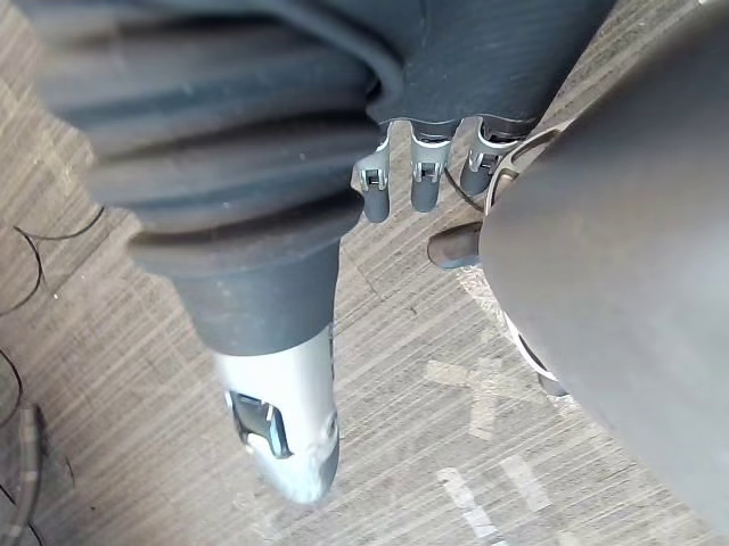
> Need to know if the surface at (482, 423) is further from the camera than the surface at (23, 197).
nope
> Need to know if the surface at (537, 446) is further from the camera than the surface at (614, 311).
yep
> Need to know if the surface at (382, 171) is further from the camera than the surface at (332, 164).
yep
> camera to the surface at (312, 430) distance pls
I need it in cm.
7.2 cm
